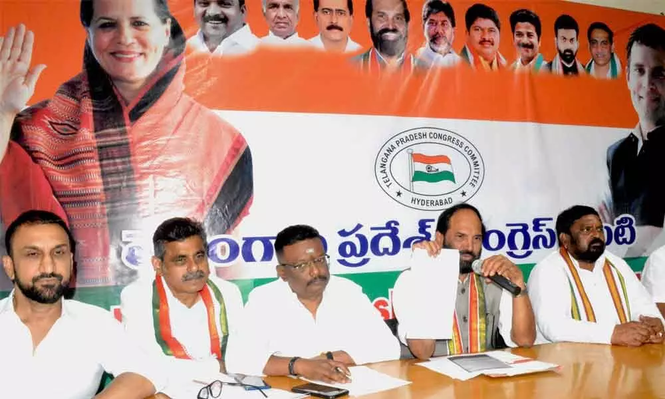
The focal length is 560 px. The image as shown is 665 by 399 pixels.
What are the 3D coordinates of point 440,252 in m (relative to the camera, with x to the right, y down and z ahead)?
(0.53, 0.26, 2.75)

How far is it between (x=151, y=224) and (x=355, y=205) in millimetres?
1302

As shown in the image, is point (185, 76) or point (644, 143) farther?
point (644, 143)

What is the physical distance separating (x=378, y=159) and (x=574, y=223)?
1.33 meters

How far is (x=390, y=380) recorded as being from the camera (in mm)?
2305

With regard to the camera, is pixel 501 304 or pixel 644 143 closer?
pixel 501 304

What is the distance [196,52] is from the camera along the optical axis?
3.46 meters

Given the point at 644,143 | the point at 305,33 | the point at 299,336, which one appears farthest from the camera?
the point at 644,143

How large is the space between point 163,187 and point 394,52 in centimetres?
177

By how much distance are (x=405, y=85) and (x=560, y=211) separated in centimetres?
156

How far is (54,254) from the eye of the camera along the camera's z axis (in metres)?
2.35

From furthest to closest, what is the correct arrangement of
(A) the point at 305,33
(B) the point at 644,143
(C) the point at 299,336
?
(B) the point at 644,143 → (A) the point at 305,33 → (C) the point at 299,336

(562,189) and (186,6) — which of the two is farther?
(562,189)

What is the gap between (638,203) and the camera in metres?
4.52

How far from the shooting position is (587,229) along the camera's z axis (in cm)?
354

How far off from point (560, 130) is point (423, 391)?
111 inches

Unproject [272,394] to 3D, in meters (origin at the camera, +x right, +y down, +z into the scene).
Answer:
(-0.23, 0.75, 2.15)

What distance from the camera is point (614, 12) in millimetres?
4480

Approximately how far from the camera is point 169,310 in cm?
301

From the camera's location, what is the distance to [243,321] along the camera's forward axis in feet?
9.50

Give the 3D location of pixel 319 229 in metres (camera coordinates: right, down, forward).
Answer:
(-0.08, 0.19, 3.67)

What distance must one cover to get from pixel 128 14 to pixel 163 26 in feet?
0.69

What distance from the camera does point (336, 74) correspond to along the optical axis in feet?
12.2
